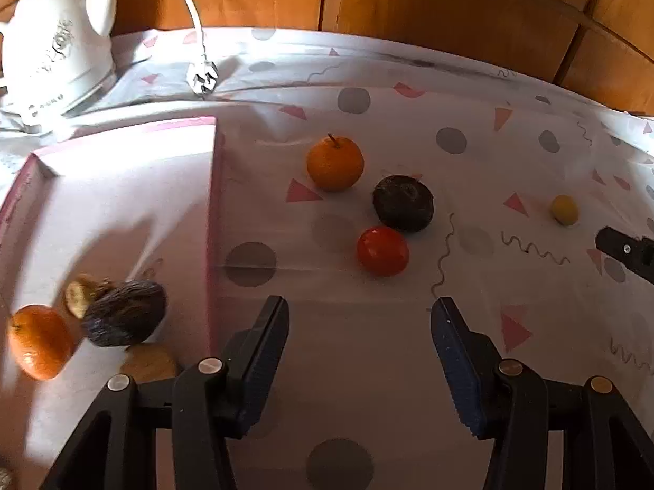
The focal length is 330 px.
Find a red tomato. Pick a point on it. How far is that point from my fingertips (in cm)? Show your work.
Where the fingertips would meet: at (358, 301), depth ≈ 13.1 cm
Red tomato: at (383, 250), depth ≈ 18.3 cm
Forward = object depth - fingertip depth = 18.3 - 13.1 = 5.2 cm
Right of the fingertips ≈ 1.4 cm
Down from the fingertips ≈ -1.6 cm
Straight-line distance = √(forward² + right² + down²) = √(5.2² + 1.4² + (-1.6)²) = 5.6 cm
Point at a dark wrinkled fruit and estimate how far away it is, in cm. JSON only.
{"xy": [128, 314], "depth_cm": 10.8}
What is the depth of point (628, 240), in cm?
16.1
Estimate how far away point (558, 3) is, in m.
0.341
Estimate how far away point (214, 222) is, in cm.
17.8
